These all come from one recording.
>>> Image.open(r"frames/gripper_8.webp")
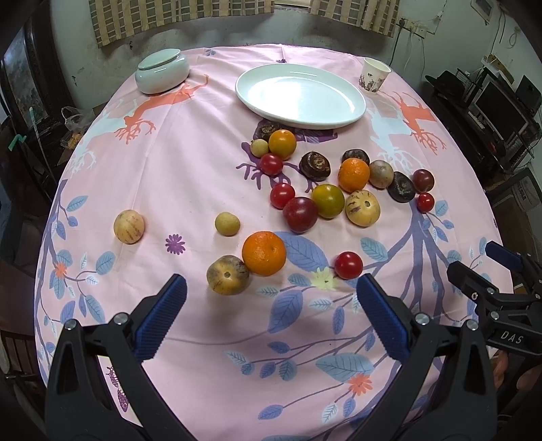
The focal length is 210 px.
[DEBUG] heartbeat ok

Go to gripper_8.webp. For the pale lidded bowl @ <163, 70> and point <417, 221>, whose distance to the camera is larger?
the pale lidded bowl @ <163, 70>
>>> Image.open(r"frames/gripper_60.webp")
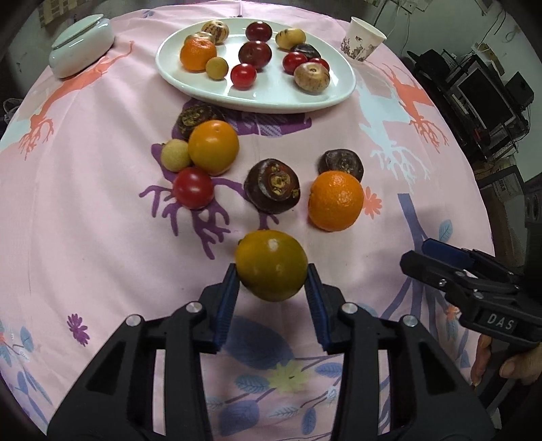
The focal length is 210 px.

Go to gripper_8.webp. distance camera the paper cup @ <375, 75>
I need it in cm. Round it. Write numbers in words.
thirty-six centimetres
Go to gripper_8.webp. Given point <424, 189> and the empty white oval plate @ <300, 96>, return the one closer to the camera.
point <424, 189>
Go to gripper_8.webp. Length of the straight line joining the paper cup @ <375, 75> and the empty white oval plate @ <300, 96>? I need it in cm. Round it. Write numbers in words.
twenty centimetres
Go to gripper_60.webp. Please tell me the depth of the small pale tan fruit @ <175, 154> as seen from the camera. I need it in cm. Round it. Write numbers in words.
fourteen centimetres
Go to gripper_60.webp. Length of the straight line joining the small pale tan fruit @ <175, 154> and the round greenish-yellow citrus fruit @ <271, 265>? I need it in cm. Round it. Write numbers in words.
eleven centimetres
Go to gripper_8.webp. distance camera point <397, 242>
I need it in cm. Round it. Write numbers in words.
twenty-five centimetres
